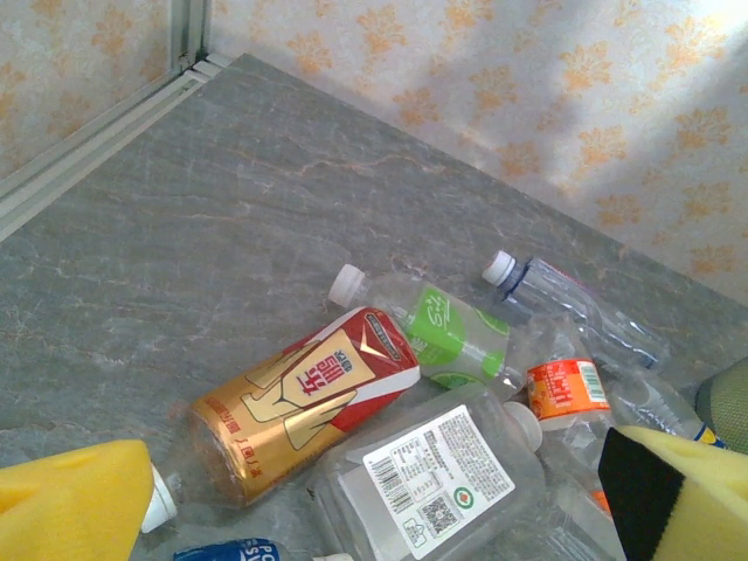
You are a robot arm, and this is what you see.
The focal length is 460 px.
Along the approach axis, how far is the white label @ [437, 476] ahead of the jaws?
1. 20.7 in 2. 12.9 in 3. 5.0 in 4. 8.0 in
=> 3
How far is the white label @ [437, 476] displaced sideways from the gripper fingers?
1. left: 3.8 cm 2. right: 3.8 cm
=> 2
